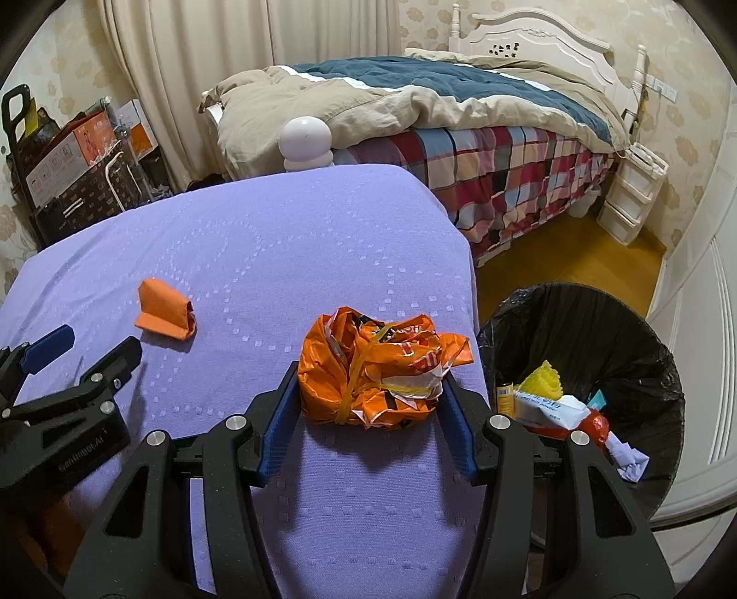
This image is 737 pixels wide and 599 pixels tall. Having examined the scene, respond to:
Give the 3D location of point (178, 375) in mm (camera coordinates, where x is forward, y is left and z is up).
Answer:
(127, 106, -43)

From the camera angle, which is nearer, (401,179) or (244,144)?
(401,179)

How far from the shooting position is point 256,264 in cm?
17.8

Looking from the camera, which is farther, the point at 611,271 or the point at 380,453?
the point at 611,271

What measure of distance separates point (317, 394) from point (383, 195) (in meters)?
0.176

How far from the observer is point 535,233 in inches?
46.32

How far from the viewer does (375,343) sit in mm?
93

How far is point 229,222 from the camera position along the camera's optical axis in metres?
0.214

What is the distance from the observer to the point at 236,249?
0.190 meters

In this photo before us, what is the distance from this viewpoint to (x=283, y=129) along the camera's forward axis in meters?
0.260

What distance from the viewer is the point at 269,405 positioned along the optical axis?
0.085 m

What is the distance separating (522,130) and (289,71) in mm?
793

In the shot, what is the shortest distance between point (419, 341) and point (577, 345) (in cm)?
29.6

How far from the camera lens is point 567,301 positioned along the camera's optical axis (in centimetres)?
25.7

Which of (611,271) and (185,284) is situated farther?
(611,271)

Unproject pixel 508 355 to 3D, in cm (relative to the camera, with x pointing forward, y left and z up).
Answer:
(27.5, -14.9, -6.3)

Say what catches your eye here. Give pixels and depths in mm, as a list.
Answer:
- white round lamp (305, 143): 262 mm
- purple tablecloth (258, 258): 182 mm
- crumpled orange plastic wrapper (378, 373): 89 mm
- black bag (590, 322): 256 mm
- checked sheet (507, 175): 562 mm

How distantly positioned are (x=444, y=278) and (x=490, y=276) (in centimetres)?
95.9
